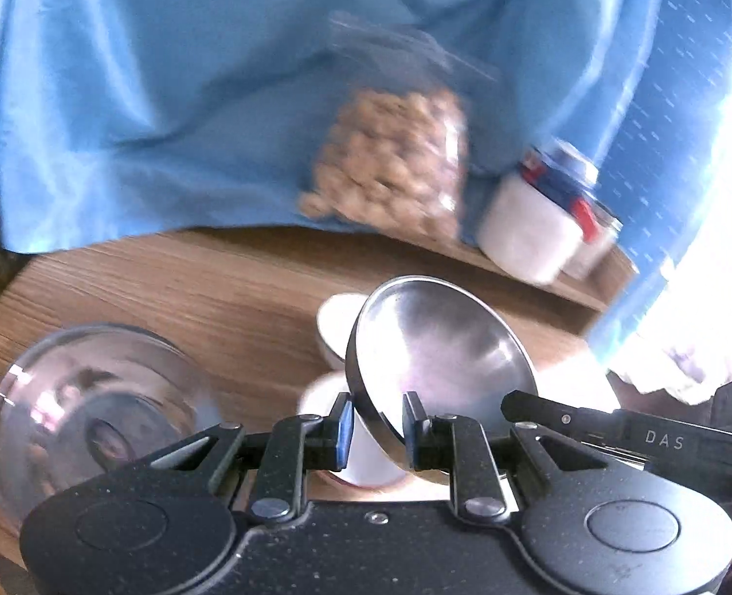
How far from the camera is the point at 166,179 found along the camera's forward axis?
32.6cm

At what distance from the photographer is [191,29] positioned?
0.784 ft

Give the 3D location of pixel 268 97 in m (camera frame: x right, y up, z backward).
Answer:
(-0.109, 0.223, -0.354)

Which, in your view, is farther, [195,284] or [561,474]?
[195,284]

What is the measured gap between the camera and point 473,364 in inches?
8.24

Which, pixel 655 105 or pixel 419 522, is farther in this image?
pixel 655 105

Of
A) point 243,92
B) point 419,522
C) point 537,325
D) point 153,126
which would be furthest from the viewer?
point 537,325

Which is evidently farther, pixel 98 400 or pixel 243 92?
pixel 243 92

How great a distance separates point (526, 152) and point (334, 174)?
0.20m

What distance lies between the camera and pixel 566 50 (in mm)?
245

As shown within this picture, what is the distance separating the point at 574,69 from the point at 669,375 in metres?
1.37

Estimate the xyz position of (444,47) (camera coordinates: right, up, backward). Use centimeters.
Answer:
(7.9, 26.0, -30.8)

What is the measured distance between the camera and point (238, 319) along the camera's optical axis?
29.9 cm

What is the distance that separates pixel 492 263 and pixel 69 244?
1.519 feet

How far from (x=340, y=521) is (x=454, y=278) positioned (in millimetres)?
442

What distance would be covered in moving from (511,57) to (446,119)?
11.9 cm

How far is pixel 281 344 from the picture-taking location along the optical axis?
11.67 inches

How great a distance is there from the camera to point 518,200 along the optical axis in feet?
1.15

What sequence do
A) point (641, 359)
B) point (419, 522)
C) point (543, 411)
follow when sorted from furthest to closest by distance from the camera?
point (641, 359) → point (543, 411) → point (419, 522)

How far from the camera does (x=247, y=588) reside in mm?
39

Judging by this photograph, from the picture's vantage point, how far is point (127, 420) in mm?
186

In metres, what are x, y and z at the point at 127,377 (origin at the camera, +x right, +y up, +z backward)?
(-0.159, -0.051, -0.201)

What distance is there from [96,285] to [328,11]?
333 millimetres
